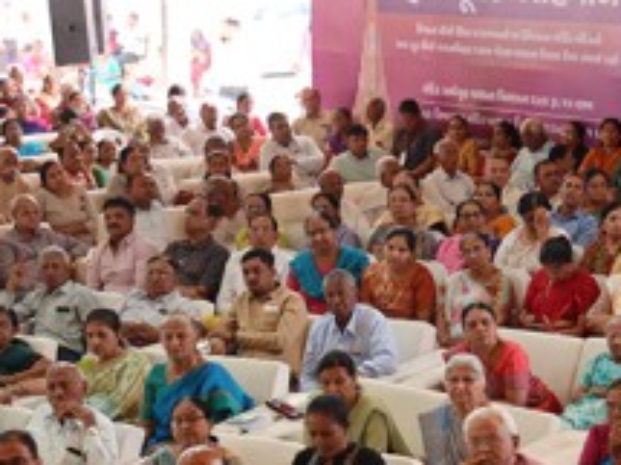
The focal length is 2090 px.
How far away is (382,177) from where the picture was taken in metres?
12.8

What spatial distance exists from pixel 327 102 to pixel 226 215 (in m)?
4.07

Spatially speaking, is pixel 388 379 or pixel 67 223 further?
pixel 67 223

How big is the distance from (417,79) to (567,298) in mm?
5700

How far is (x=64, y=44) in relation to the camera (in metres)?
17.6

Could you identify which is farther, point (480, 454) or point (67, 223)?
point (67, 223)

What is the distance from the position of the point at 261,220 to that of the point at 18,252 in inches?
52.6

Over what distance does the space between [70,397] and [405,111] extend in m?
7.71

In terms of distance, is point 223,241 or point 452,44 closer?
point 223,241

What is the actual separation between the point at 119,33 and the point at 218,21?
1.45 m

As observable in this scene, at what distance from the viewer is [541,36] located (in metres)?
13.7

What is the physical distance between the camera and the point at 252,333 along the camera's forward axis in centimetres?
903

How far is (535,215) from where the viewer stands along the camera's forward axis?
10.1 metres

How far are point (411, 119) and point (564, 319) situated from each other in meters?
5.39

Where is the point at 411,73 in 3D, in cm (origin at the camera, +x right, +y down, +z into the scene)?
(71, -111, 1475)

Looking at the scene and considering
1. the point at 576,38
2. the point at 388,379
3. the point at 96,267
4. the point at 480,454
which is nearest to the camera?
the point at 480,454

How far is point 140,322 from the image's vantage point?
30.4 ft

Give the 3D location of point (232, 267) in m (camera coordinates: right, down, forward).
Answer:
(-0.36, 0.16, 9.84)

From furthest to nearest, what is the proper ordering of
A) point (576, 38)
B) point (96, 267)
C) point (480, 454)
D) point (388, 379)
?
point (576, 38), point (96, 267), point (388, 379), point (480, 454)

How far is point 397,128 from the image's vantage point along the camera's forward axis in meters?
14.6

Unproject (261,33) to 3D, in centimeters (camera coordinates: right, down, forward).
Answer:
(-42, -171, 1814)

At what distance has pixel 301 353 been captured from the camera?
8839mm

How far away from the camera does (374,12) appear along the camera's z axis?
1498cm
